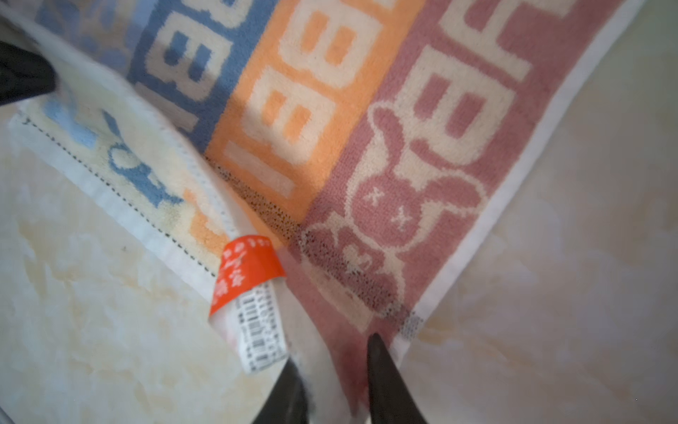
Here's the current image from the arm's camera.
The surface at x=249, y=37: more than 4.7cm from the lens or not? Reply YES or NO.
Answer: YES
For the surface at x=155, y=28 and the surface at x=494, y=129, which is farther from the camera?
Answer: the surface at x=155, y=28
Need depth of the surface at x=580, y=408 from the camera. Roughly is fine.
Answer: 10cm
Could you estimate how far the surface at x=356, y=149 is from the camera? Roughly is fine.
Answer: 11cm
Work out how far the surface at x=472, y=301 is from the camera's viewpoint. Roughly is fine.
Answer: 11cm
